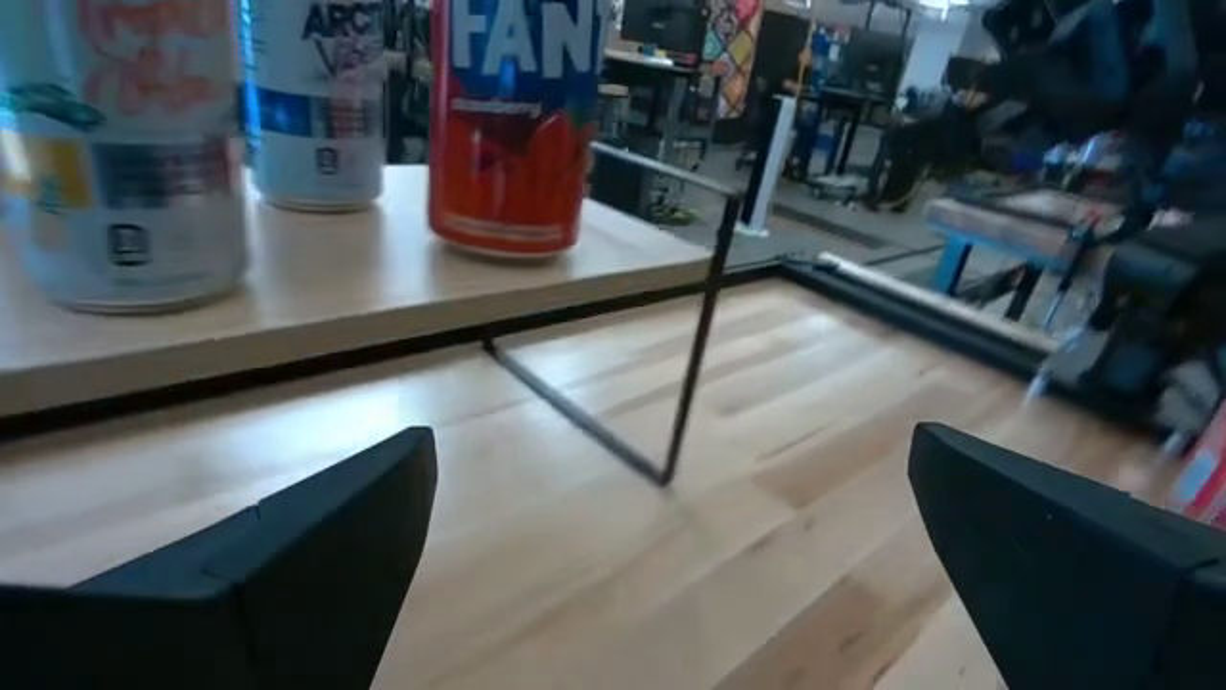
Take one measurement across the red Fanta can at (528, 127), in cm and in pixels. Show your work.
Real span ≈ 6.3 cm
Endpoints: (432, 126), (594, 129)
Apparent span = sqrt((594 - 432)^2 + (129 - 126)^2) = 162 px
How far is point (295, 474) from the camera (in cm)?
33.7
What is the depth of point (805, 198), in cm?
523.9
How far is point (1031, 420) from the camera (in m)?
0.535
